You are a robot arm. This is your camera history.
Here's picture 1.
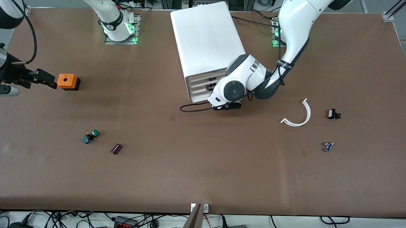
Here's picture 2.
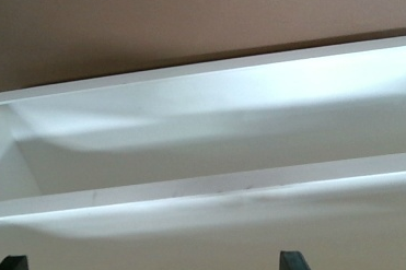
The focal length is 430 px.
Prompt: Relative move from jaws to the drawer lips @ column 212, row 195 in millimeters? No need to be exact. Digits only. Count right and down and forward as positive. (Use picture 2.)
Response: [24, -18, 27]

